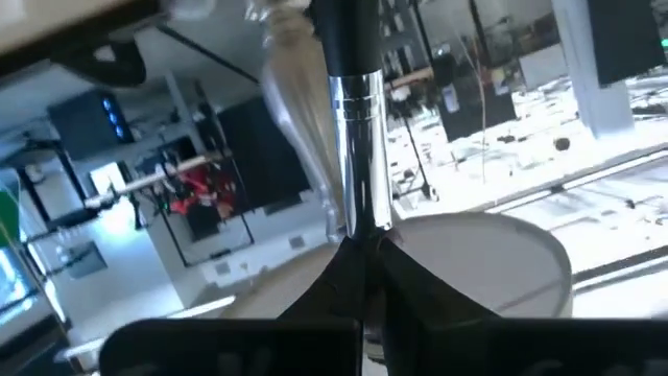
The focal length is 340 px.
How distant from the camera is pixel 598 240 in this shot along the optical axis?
11.372 feet

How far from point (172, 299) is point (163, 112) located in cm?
217.1

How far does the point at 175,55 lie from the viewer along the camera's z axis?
8.978 feet

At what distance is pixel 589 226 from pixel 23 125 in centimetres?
553.7

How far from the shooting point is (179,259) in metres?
3.98

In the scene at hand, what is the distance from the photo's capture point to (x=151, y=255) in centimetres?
381.3

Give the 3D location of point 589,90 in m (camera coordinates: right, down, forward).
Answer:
(2.909, -1.122, 3.816)

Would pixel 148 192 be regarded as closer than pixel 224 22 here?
No

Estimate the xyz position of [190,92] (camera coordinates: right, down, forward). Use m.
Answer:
(-1.560, -1.041, 3.640)

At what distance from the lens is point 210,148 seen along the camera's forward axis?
3.56m

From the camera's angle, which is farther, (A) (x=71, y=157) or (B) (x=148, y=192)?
(B) (x=148, y=192)

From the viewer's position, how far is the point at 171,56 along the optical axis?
2725mm

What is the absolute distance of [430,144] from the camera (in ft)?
11.62

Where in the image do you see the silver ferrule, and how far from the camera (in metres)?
(359, 198), 0.098 metres

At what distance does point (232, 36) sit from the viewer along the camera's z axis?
2.78 metres

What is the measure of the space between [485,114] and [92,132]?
3589mm

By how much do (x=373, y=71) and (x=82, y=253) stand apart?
181.61 inches

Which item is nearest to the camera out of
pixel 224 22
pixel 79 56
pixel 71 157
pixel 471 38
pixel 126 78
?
pixel 79 56
